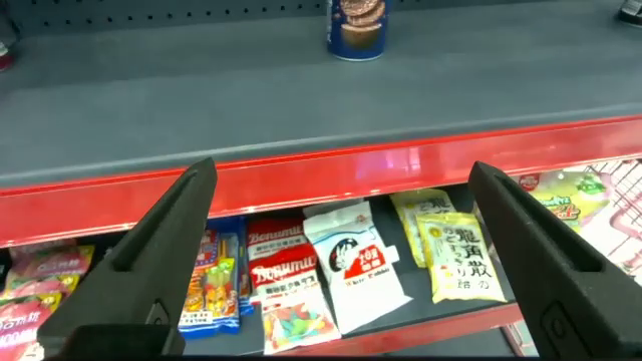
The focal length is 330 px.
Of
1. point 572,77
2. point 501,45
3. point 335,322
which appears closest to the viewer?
point 572,77

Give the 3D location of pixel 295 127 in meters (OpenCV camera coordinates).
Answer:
(-0.019, -0.048, 0.267)

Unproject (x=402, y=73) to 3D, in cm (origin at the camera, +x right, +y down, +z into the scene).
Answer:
(8.5, -11.6, 33.6)

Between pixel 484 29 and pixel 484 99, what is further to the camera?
pixel 484 29

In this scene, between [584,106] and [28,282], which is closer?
[584,106]

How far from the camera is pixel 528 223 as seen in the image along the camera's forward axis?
9.8 centimetres

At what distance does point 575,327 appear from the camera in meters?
0.078

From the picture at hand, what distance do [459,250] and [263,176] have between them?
532mm

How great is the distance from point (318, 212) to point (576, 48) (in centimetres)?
48.1

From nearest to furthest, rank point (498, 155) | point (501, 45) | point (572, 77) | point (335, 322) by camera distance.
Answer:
1. point (498, 155)
2. point (572, 77)
3. point (501, 45)
4. point (335, 322)

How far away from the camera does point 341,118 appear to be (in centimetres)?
27.4

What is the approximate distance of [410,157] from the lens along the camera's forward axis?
0.256 m

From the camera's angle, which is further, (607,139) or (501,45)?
(501,45)

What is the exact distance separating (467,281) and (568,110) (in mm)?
414

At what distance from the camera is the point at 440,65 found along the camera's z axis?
348mm

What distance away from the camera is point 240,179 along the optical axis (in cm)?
24.3

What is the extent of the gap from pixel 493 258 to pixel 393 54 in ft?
1.622

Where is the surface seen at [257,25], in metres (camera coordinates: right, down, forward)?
(-0.084, -0.220, 0.445)

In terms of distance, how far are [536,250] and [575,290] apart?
0.055 ft

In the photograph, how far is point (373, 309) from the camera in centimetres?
58.0

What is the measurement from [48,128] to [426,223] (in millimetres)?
625

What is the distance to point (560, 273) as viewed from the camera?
8.3 centimetres

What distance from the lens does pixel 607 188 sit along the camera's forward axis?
555mm
